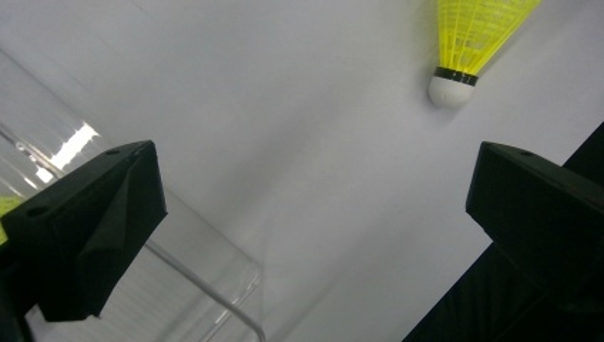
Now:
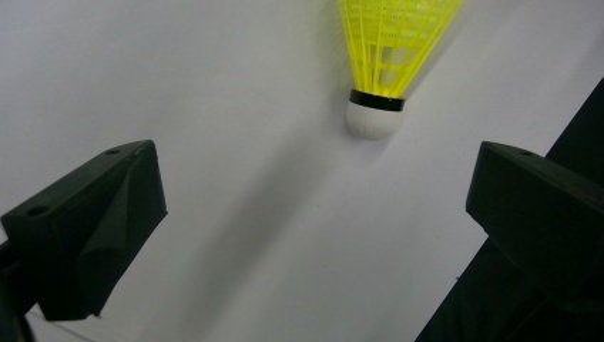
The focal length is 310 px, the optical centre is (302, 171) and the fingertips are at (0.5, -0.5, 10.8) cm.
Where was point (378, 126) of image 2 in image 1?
[456, 95]
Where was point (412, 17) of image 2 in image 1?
[497, 14]
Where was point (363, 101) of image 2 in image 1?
[446, 75]
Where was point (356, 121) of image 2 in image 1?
[438, 91]
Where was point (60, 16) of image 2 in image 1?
out of view
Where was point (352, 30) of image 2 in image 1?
[447, 21]
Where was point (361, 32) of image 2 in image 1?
[455, 22]
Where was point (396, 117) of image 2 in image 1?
[471, 90]
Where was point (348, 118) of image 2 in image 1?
[430, 89]
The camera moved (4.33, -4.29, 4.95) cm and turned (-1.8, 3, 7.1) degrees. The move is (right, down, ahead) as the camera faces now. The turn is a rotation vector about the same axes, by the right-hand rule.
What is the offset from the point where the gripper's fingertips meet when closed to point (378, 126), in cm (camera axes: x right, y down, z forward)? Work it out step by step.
Same point in image 1: (456, 95)
Lens distortion: small
Without the rotation = (456, 95) rotated by (1.8, -3, -7.1) degrees = (427, 69)
Parallax in y = 69 − 126 = -57 px
Pixels from centre = 69 − 171 = -102 px
Depth = (focal length × move down − pixels from centre × move ahead) / parallax = (310 × (-4.29) − (-102) × 4.95) / (-57) = (-1329.9 − (-504.9)) / (-57) = -825 / (-57) = 14.5 cm
Right of the camera = (x − centre x) × depth / focal length = (378 − 302) × 14.5 / 310 = 3.6 cm
Down from the camera = (y − centre y) × depth / focal length = (126 − 171) × 14.5 / 310 = -2.1 cm
Offset = (right, down, depth) − fingertips = (3.6, -2.1, 14.5) − (0.5, -0.5, 10.8) = (3.1, -1.6, 3.7) cm
Would the fingertips close on that exact spot? no
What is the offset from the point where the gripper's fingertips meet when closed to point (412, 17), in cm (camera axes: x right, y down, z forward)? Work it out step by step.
Same point in image 1: (497, 14)
Lens distortion: small
Without the rotation = (497, 14) rotated by (1.8, -3, -7.1) degrees = (457, -15)
Parallax in x = 457 − 412 = 45 px
Pixels from centre = 457 − 302 = 155 px
Depth = (focal length × move right − pixels from centre × move ahead) / parallax = (310 × 4.33 − 155 × 4.95) / 45 = (1342.3 − 767.25) / 45 = 575.05 / 45 = 12.8 cm
Right of the camera = (x − centre x) × depth / focal length = (412 − 302) × 12.8 / 310 = 4.5 cm
Down from the camera = (y − centre y) × depth / focal length = (17 − 171) × 12.8 / 310 = -6.4 cm
Offset = (right, down, depth) − fingertips = (4.5, -6.4, 12.8) − (0.5, -0.5, 10.8) = (4.0, -5.9, 2.0) cm
Would the fingertips close on that exact spot? no
